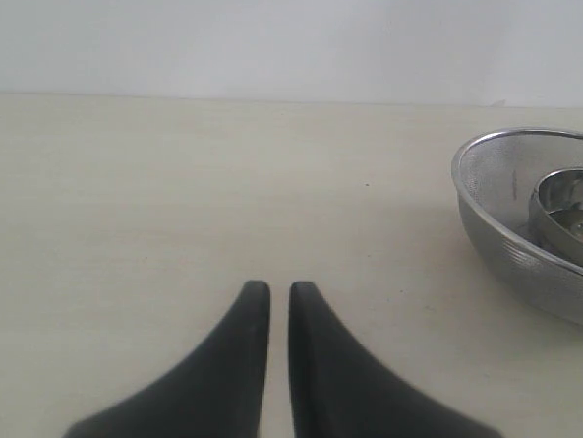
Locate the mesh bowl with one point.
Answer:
(513,257)

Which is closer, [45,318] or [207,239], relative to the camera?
[45,318]

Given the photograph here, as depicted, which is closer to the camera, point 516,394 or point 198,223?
point 516,394

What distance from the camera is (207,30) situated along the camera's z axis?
62.1 cm

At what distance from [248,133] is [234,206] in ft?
0.52

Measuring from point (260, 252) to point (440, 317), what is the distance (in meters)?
0.15

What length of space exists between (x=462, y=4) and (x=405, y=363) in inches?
19.18

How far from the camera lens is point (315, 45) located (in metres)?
0.64

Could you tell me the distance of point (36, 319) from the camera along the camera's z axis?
335 millimetres

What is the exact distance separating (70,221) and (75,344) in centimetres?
14.3

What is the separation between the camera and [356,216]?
1.477ft

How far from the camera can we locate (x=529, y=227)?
0.37 m

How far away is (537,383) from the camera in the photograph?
1.012 ft

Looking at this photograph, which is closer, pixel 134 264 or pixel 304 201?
pixel 134 264

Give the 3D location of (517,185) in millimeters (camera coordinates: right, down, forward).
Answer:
(191, -28, 414)

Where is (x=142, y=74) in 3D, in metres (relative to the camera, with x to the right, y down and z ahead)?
(-0.203, -0.196, 0.652)

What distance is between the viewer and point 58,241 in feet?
1.32

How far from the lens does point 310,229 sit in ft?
1.41
